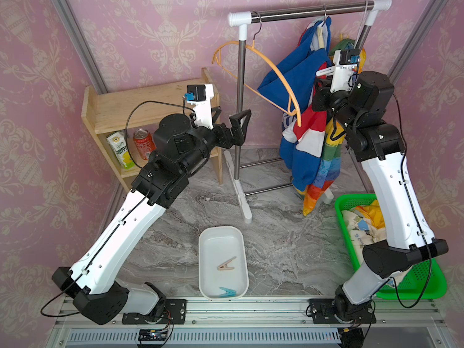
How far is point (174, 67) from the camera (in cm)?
93.0
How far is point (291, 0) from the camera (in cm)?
75.1
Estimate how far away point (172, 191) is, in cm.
43.1
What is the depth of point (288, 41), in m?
0.819
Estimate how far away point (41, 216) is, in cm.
68.9
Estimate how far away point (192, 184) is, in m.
1.080
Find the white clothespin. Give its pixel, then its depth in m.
(207, 264), 0.852 m
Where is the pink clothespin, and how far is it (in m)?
(223, 266), 0.838 m
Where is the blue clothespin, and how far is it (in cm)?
(228, 293), 78.8 cm
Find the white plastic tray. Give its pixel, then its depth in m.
(223, 261), 0.852 m
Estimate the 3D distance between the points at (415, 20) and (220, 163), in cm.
85.0
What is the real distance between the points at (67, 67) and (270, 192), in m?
0.907
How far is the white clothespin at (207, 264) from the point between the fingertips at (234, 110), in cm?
57.9
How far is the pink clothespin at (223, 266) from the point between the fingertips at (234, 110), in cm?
56.7
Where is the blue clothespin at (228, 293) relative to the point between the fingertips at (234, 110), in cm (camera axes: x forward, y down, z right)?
21.9, 56.8, -1.5
